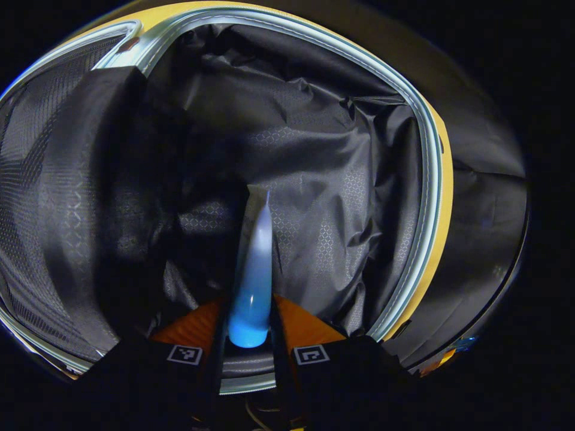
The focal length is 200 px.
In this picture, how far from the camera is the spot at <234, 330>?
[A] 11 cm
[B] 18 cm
[A] 11 cm
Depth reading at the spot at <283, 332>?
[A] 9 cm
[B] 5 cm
[A] 9 cm
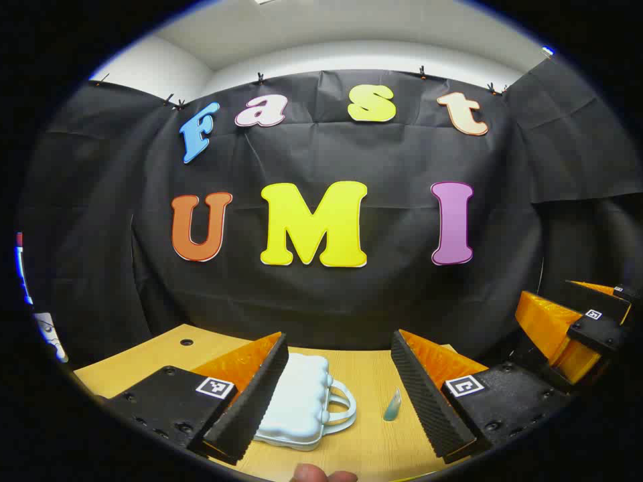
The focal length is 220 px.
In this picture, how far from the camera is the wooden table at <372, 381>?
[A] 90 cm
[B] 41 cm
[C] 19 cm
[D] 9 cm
[B] 41 cm
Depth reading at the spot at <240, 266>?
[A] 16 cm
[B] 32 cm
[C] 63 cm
[C] 63 cm
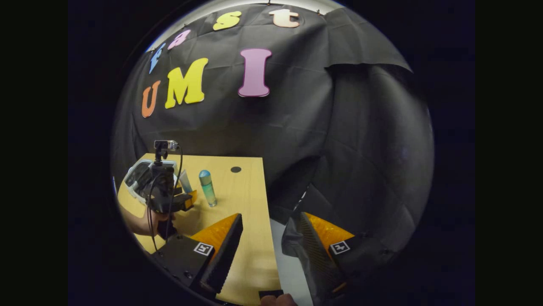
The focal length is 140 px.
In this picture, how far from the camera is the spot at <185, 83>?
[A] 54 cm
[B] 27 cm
[A] 54 cm
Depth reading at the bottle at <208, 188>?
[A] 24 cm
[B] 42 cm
[B] 42 cm
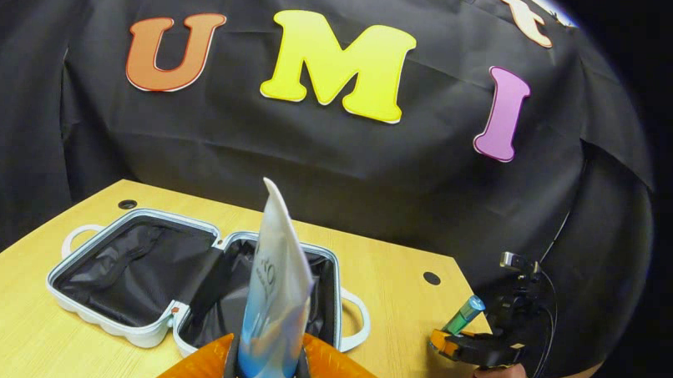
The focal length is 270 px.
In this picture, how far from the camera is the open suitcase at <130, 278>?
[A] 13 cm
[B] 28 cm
[B] 28 cm
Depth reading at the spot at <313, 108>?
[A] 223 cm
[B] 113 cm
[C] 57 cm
[C] 57 cm
